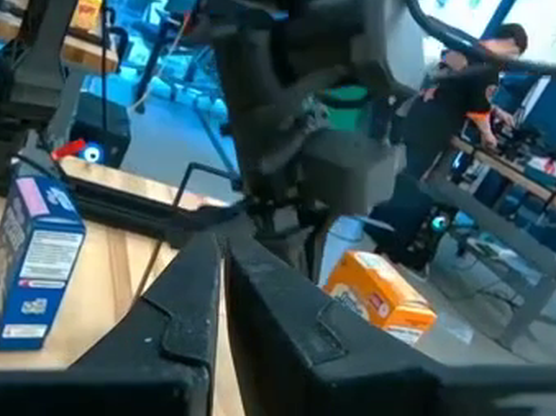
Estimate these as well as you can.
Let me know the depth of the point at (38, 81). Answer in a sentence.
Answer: In this image, the depth of the point at (38, 81) is roughly 0.544 meters.
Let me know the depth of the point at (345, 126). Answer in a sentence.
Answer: In this image, the depth of the point at (345, 126) is roughly 0.374 meters.
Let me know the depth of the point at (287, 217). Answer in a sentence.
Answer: In this image, the depth of the point at (287, 217) is roughly 0.371 meters.
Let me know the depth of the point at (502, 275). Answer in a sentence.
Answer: In this image, the depth of the point at (502, 275) is roughly 3.617 meters.
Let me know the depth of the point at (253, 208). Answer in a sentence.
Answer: In this image, the depth of the point at (253, 208) is roughly 0.374 meters.
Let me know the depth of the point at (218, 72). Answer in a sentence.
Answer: In this image, the depth of the point at (218, 72) is roughly 0.359 meters.
